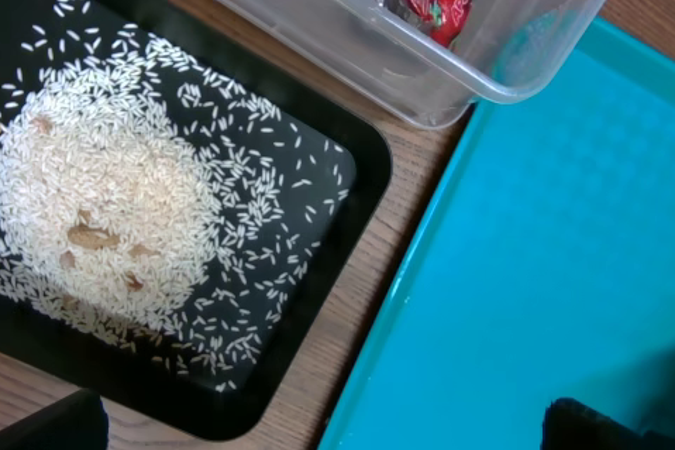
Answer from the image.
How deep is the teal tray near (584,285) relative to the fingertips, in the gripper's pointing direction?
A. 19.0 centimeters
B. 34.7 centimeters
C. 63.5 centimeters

A. 19.0 centimeters

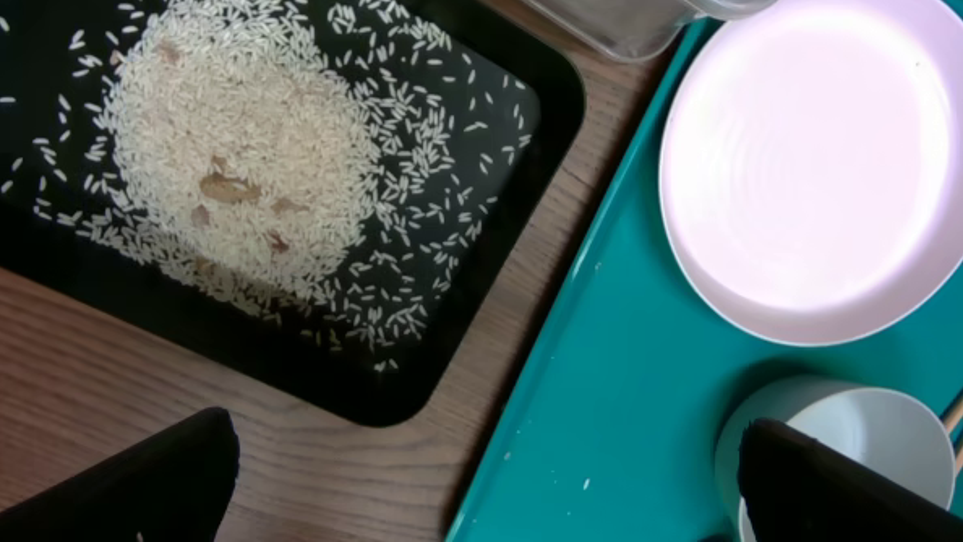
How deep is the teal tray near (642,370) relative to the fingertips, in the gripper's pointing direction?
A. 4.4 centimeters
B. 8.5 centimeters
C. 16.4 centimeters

C. 16.4 centimeters

